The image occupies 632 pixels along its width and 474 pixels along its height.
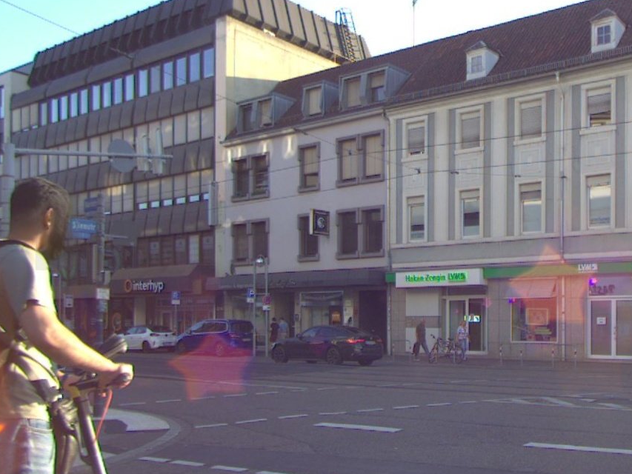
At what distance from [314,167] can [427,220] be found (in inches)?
298

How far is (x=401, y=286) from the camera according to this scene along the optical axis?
33.2m

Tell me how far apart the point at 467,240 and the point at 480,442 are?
908 inches

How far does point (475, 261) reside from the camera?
98.0ft

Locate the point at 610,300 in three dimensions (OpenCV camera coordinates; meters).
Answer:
(11.27, 2.27, 26.74)

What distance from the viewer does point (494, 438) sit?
8.60m

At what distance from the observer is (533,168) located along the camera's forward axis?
29.2 metres

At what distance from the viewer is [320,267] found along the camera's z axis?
34.8 m

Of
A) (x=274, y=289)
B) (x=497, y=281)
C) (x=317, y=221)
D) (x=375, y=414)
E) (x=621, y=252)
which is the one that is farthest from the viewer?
(x=274, y=289)

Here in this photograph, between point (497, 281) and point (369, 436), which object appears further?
point (497, 281)

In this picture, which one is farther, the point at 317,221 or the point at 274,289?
the point at 274,289

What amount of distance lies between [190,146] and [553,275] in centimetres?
2401

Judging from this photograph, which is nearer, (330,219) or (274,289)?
(330,219)

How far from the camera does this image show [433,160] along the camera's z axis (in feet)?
107

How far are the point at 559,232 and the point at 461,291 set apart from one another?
5.30m

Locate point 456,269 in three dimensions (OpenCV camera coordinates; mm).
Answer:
(5959, 1313, 30412)

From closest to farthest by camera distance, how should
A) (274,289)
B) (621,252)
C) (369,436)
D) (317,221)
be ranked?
(369,436) → (621,252) → (317,221) → (274,289)

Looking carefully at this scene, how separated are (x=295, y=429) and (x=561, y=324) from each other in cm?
2030

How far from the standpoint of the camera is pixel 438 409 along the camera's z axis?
11.4 meters

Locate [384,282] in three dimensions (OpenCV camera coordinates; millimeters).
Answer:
(3219, 2013, 33909)

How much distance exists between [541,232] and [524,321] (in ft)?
12.7

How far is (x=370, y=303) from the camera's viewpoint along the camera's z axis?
36.4 meters

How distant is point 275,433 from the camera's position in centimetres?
963
